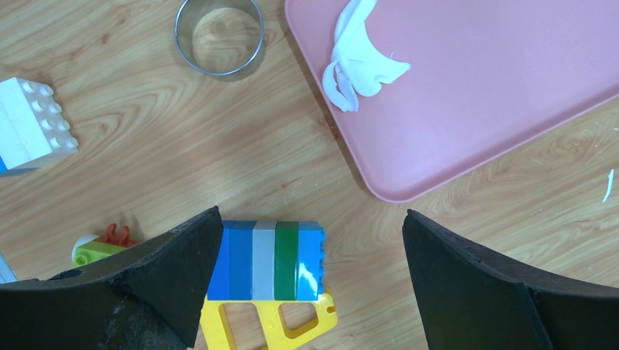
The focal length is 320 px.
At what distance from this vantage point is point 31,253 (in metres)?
0.29

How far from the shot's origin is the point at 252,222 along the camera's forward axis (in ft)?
0.96

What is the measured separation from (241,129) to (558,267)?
346 millimetres

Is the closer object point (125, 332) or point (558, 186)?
point (125, 332)

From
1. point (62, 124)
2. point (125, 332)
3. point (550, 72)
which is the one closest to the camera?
point (125, 332)

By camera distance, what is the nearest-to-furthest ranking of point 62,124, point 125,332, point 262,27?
1. point 125,332
2. point 262,27
3. point 62,124

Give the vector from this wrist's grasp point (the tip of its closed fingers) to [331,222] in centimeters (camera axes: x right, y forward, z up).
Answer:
(1.7, 15.4, -2.5)

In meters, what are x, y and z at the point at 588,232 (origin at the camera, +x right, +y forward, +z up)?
(0.278, 0.317, -0.055)

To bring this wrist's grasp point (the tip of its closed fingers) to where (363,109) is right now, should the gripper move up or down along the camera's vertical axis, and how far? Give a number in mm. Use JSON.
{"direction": "up", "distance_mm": 81}

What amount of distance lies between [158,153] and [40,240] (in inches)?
5.41

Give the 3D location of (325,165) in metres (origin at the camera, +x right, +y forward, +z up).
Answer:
(0.009, 0.297, 0.011)

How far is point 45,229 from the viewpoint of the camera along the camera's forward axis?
0.29 meters

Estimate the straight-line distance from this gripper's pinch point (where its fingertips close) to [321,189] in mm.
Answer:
150

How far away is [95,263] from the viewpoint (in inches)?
3.19

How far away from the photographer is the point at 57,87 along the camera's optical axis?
278 millimetres

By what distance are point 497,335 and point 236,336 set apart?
0.946ft

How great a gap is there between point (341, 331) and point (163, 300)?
0.860 ft

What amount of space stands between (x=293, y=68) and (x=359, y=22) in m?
0.07

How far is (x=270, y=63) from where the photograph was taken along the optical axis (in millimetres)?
286

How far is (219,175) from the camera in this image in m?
0.29

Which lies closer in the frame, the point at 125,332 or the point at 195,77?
the point at 125,332

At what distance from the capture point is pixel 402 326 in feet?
1.04

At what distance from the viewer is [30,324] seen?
0.05 m

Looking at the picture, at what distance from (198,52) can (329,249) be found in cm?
21.8

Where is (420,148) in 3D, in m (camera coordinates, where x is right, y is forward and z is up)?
(0.100, 0.298, 0.028)

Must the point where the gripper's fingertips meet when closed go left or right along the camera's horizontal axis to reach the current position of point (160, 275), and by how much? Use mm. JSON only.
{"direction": "left", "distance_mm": 42}

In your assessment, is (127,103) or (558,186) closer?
(127,103)
